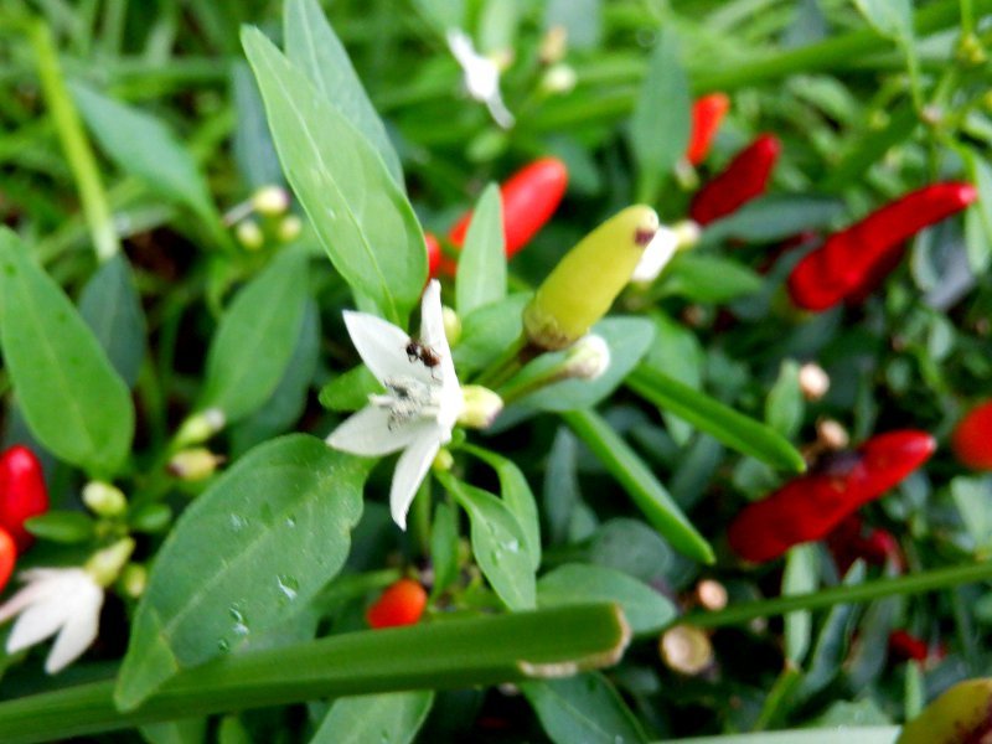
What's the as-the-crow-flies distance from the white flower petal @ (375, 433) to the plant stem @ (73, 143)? 3.8 inches
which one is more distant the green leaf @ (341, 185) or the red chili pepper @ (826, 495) The red chili pepper
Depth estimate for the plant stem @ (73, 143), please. 8.0 inches
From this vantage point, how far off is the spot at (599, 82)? 8.7 inches
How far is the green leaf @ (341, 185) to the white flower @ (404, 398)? 0.8 inches
